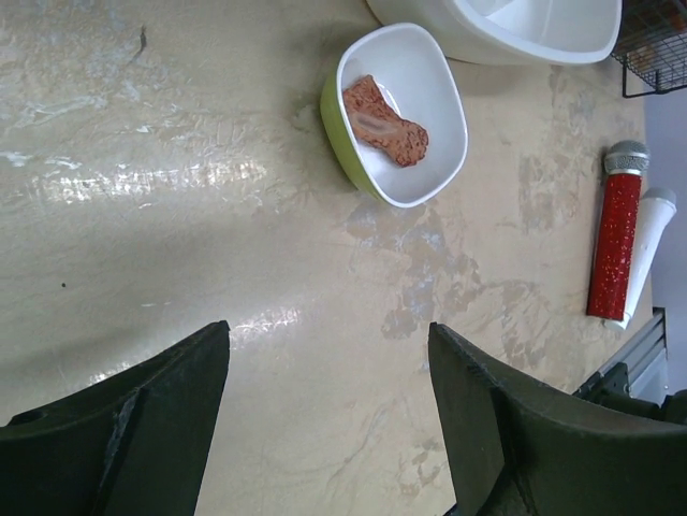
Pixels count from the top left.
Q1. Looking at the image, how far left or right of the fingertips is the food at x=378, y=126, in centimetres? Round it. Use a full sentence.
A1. The off-center distance of the food at x=378, y=126 from the gripper centerline is 3 centimetres right.

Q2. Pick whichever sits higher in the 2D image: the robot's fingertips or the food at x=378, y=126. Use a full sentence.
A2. In the 2D image, the food at x=378, y=126 appears higher than the robot's fingertips.

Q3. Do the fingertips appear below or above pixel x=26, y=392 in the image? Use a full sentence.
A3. In the image, the fingertips are above pixel x=26, y=392.

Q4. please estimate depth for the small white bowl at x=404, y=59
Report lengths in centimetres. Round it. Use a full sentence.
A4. The z-distance from the camera to the small white bowl at x=404, y=59 is 27 centimetres.

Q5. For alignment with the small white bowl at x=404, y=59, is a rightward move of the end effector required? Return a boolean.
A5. True

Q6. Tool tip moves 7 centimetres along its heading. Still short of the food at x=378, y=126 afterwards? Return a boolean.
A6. True

